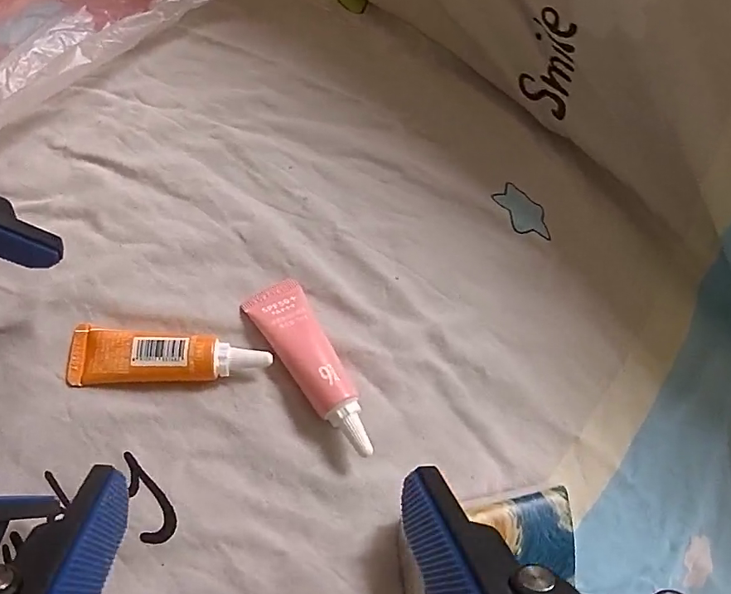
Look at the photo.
closer to camera: pixel <602, 38> or pixel <360, 591>? Answer in a sentence. -> Of pixel <602, 38> and pixel <360, 591>, the lower depth value goes to pixel <360, 591>.
Is pixel <486, 586> more distant from the camera than 10 cm? (Y/N) -> N
I'm checking: pixel <260, 304> further than 9 cm from the camera? (Y/N) -> Y
So how far away from us is pixel <285, 78> in this picture in cm? Roughly is fine. Answer in a sentence. -> The camera's distance to pixel <285, 78> comes out to 26 cm.
